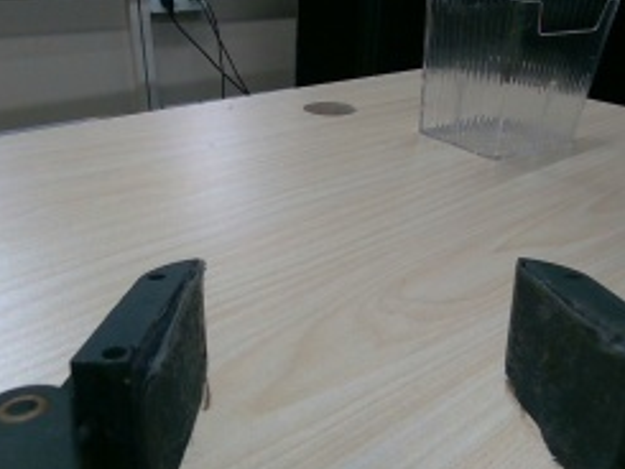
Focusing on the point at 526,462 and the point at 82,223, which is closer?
the point at 526,462

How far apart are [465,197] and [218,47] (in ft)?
5.209

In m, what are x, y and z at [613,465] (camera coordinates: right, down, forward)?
(0.039, 0.030, 0.071)

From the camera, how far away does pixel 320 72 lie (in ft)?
5.333

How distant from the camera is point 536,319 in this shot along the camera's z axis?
0.092 meters

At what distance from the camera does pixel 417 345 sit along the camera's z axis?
0.211 metres

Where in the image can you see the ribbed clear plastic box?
[511,59]

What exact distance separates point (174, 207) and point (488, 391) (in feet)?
0.651

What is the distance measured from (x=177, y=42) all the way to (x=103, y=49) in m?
0.221

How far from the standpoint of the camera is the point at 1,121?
59.41 inches

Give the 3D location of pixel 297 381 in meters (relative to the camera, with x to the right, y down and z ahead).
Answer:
(-0.005, 0.051, 0.191)

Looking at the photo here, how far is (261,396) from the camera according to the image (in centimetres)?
18.4

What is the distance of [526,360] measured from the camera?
0.095m

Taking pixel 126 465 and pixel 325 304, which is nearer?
pixel 126 465

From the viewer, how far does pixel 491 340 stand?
21.6 cm

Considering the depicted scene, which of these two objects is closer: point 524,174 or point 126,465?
point 126,465

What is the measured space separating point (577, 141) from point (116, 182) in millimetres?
359

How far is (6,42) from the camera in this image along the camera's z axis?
144.1 centimetres
